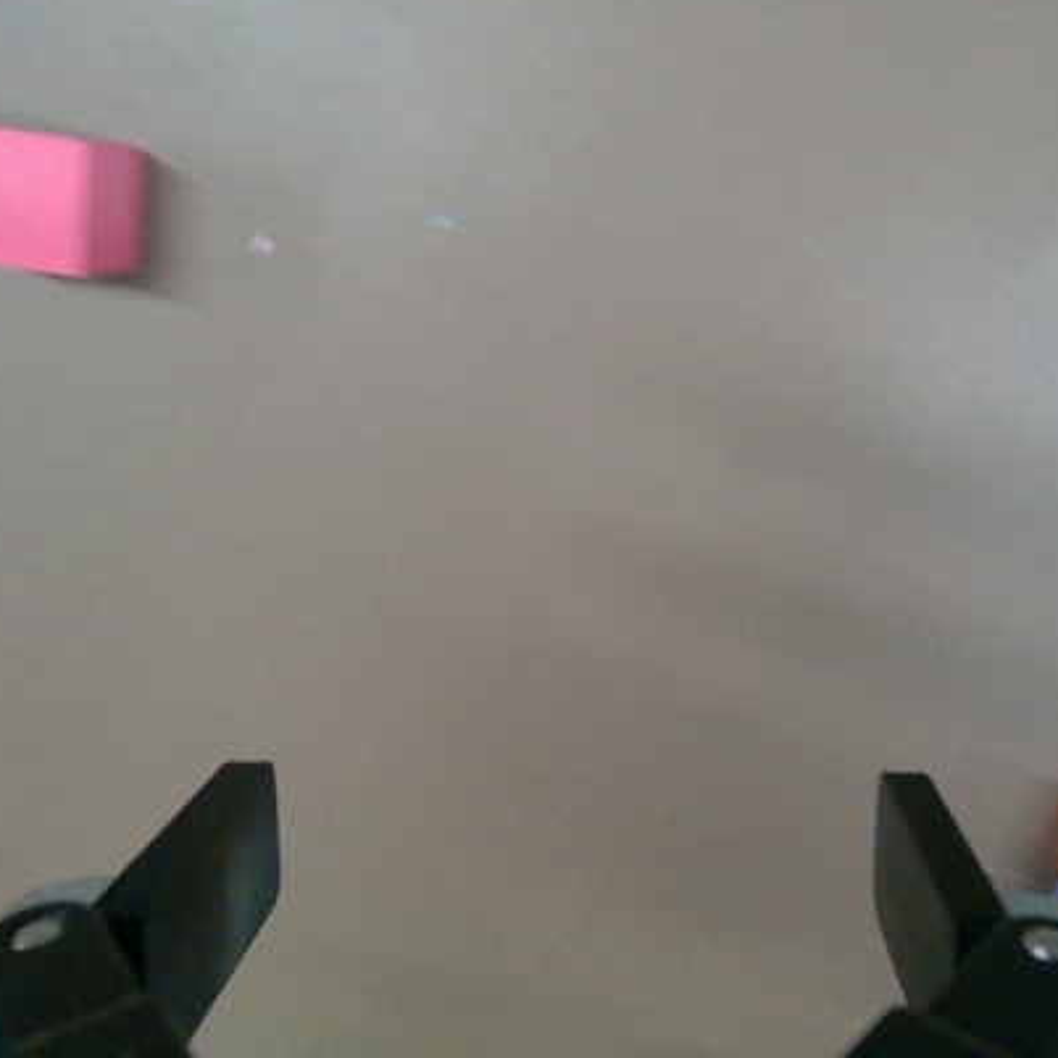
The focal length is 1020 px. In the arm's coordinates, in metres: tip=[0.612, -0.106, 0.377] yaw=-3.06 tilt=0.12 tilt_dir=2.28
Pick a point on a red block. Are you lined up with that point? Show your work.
Red block: at (40, 196)
Spot straight below the gripper: (572, 424)
Error right in the picture ≈ -0.229 m
Error up in the picture ≈ 0.119 m
Picture right, in the arm's axes = (cos(yaw), sin(yaw)) = (cos(-3.06), sin(-3.06)) = (-0.997, -0.082)
Picture up, in the arm's axes = (-sin(yaw), cos(yaw)) = (0.082, -0.997)
Move = error right · picture right + error up · picture up = -0.229 · (-0.997, -0.082) + 0.119 · (0.082, -0.997) = (0.238, -0.100) m
Target = tip + move = (0.612, -0.106) + (0.238, -0.100) = (0.850, -0.206) m
Distance to move = √(0.238² + (-0.100)²) = 0.258 m
Lined up (within 0.02 m)? 0.258 ≥ 0.02, so no
